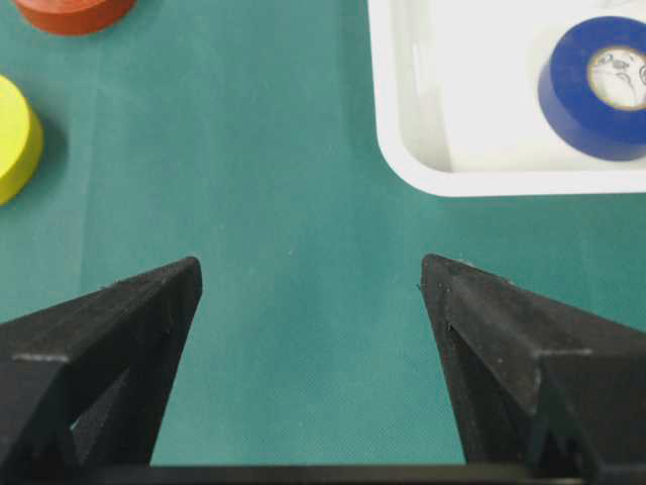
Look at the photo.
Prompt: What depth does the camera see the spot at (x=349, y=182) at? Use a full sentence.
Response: Measured from the camera, the spot at (x=349, y=182) is 328 mm away.

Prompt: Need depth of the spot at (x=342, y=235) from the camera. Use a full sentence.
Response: The spot at (x=342, y=235) is at a depth of 318 mm.

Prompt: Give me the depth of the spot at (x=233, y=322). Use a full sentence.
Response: Measured from the camera, the spot at (x=233, y=322) is 303 mm away.

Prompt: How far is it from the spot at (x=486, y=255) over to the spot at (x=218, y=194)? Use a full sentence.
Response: The spot at (x=486, y=255) and the spot at (x=218, y=194) sit about 134 mm from each other.

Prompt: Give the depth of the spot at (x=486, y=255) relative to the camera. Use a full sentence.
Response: The camera depth at the spot at (x=486, y=255) is 316 mm.

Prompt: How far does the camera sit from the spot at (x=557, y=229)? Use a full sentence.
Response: The depth of the spot at (x=557, y=229) is 321 mm.

